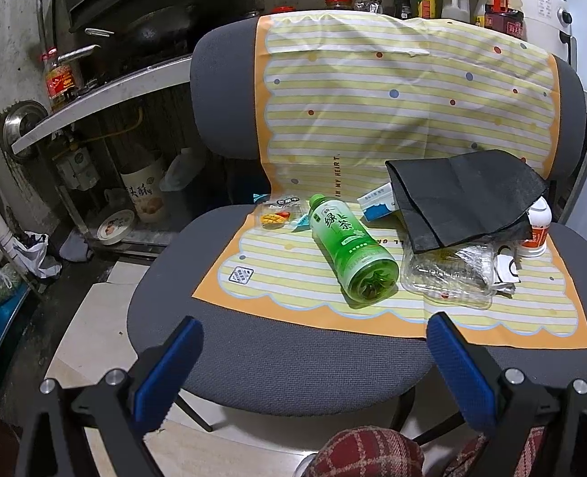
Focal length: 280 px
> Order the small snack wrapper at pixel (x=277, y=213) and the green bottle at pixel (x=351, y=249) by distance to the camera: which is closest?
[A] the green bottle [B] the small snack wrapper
A
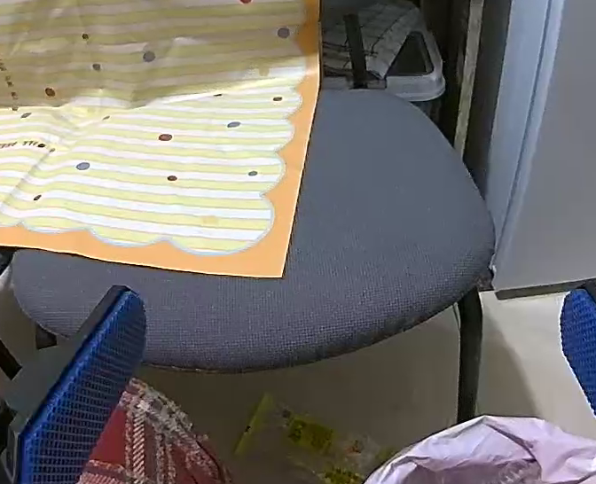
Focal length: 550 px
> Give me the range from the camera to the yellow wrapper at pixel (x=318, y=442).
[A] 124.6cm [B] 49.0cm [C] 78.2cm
C
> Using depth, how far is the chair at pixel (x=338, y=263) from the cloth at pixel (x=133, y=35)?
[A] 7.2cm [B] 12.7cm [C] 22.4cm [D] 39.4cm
D
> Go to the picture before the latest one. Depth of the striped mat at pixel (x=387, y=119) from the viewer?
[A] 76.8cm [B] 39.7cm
B
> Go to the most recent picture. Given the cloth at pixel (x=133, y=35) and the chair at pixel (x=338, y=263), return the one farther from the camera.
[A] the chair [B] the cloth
B
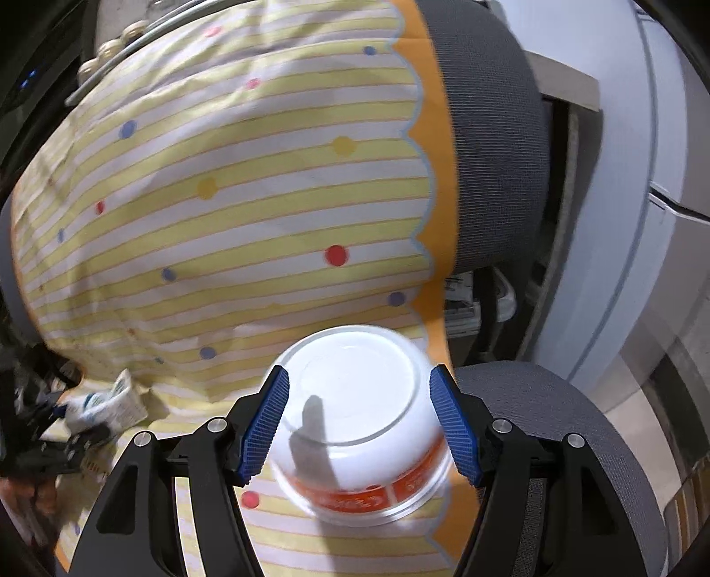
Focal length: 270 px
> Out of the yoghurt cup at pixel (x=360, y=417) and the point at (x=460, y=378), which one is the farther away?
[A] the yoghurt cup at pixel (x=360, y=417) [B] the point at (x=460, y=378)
B
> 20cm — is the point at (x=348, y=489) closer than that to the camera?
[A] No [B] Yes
B
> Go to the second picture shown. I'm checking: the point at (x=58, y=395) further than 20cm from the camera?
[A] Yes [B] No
B
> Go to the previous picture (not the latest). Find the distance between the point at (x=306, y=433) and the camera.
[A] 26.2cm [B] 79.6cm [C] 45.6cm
B
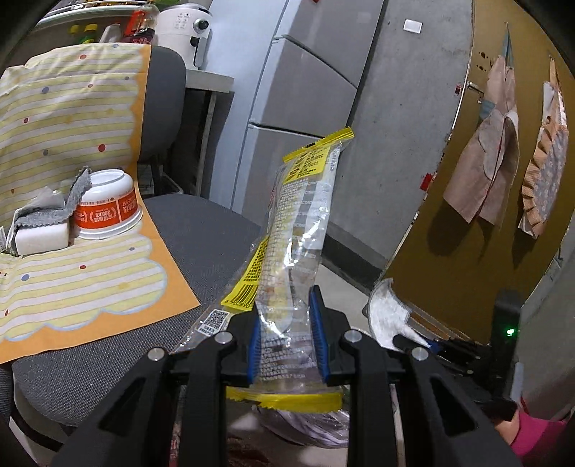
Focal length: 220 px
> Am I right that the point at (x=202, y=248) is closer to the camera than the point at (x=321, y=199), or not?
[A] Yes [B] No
B
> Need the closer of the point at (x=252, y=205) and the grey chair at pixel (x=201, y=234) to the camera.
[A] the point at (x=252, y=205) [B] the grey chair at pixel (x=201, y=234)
B
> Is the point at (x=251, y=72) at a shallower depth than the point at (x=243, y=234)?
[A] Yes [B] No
B
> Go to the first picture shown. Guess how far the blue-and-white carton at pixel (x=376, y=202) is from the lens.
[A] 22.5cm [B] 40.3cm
B
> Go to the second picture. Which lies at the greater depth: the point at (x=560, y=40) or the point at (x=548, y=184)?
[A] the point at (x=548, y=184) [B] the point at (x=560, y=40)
A
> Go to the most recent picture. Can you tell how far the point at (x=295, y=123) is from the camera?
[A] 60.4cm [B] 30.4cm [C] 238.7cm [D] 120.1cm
A
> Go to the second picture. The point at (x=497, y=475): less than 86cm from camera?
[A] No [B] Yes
B
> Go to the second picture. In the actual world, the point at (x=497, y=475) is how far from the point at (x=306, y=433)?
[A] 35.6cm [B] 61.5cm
A
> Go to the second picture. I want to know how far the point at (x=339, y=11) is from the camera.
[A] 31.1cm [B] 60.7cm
B
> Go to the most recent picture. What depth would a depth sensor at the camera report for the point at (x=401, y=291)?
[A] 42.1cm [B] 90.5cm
B
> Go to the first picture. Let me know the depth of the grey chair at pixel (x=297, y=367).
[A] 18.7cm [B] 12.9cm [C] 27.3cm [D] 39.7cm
C
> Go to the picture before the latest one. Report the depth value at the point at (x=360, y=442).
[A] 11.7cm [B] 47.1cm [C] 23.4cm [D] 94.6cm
A
